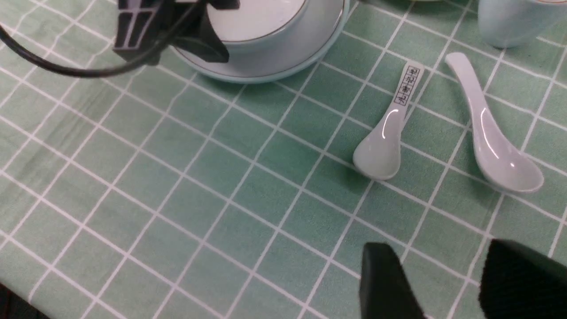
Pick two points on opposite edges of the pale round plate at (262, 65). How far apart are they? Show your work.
Real size: about 14.0 cm
Edge pixels: (203, 73), (345, 20)
Size in the image = sqrt((345 - 203)^2 + (73 - 20)^2) = 152 px
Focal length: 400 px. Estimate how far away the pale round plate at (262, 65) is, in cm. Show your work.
Distance = focal length * real size / size in the image = 400 * 14.0 / 152 = 36.8 cm
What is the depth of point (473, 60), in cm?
37.6
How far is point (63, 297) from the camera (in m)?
0.319
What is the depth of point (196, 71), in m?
0.385
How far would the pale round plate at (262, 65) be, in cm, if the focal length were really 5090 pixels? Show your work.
Distance = focal length * real size / size in the image = 5090 * 14.0 / 152 = 468.8 cm
